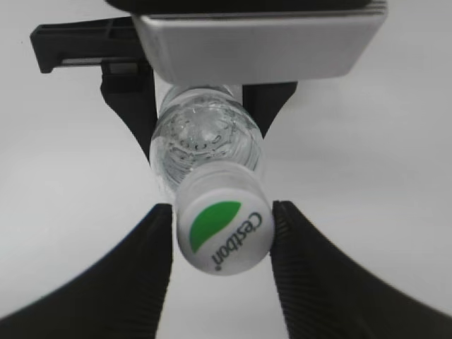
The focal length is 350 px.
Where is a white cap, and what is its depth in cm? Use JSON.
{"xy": [224, 217], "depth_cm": 10.4}
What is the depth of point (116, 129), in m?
0.26
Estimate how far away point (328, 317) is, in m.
0.07
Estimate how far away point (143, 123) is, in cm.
18.7
